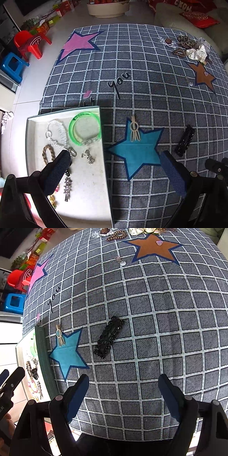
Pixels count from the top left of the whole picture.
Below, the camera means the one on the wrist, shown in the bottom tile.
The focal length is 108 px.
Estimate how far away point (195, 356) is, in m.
0.162
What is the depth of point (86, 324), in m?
0.208
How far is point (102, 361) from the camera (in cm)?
20.2
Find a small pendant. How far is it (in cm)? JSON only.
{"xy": [120, 261], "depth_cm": 18.5}
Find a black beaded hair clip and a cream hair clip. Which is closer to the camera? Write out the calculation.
Black beaded hair clip: at (109, 337), depth ≈ 19.0 cm
Cream hair clip: at (60, 334), depth ≈ 22.5 cm
Compare the depths: 19.0 < 22.5
Closer to the camera: black beaded hair clip
